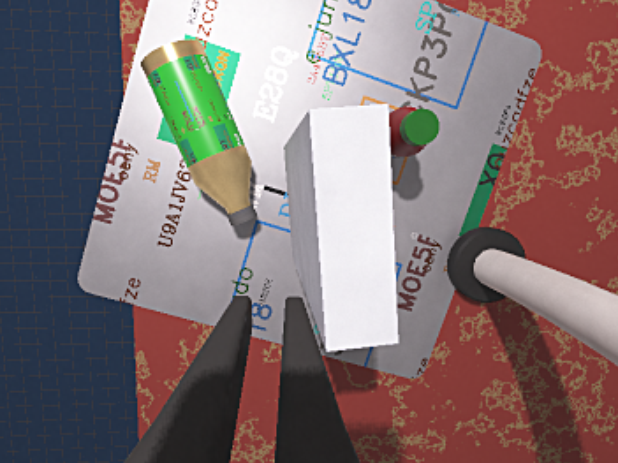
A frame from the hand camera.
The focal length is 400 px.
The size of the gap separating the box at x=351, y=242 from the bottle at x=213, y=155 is 0.035 metres.
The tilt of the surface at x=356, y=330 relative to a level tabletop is 0 degrees.
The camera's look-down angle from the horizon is 80 degrees.
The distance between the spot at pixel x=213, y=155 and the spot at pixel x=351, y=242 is 0.221 metres.
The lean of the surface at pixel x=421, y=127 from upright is 90 degrees.
